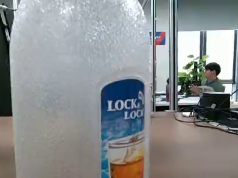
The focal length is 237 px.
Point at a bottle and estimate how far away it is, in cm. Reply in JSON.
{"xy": [75, 127], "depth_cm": 11.9}
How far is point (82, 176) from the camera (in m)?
0.122
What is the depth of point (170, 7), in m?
1.307
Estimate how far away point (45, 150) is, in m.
0.122
